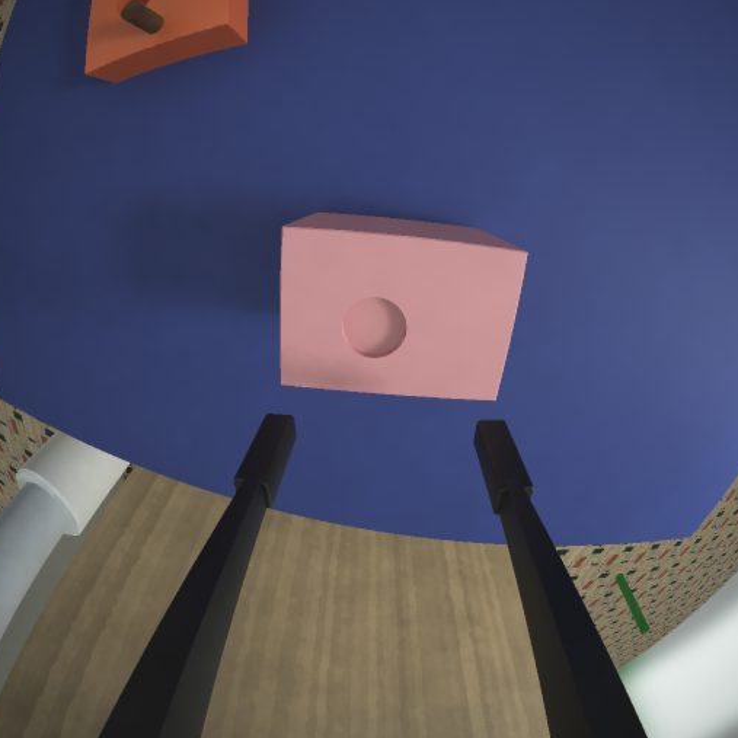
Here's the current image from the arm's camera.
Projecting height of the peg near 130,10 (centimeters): 2
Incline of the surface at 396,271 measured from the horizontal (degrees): 0
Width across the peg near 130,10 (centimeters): 1
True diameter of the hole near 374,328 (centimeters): 2
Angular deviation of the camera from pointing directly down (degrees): 27
